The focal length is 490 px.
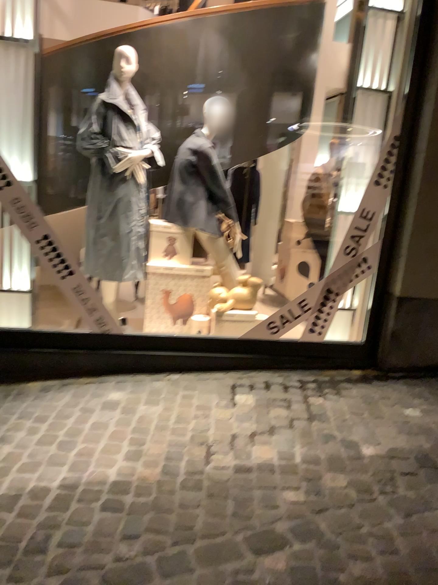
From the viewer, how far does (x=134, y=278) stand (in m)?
3.36

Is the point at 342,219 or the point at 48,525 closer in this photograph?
the point at 48,525

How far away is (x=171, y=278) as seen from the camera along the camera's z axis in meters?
3.44

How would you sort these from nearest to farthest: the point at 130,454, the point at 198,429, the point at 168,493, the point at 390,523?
the point at 390,523, the point at 168,493, the point at 130,454, the point at 198,429

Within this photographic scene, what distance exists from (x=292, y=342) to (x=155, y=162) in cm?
157

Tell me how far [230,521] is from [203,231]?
2.03m

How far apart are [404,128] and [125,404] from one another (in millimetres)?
2397

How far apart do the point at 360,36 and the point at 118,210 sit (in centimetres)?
225

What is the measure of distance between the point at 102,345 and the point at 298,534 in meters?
1.67

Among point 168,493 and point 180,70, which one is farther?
point 180,70

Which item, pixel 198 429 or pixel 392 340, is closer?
pixel 198 429

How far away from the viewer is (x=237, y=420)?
264 centimetres

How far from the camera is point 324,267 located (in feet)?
10.5

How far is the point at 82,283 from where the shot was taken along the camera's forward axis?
3.22 meters

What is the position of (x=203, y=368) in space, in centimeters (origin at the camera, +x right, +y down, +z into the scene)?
(-10, 53, 317)

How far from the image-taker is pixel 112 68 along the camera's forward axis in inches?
128

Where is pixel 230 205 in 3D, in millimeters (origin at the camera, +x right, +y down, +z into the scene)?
(87, -569, 3439)

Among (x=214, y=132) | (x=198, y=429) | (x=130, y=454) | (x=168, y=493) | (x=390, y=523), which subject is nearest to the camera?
(x=390, y=523)

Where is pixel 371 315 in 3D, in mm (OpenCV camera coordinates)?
(1049, 200, 3311)

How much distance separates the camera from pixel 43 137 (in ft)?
11.5

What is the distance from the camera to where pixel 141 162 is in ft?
10.8

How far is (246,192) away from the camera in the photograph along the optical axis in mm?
3467

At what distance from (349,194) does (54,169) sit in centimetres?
206
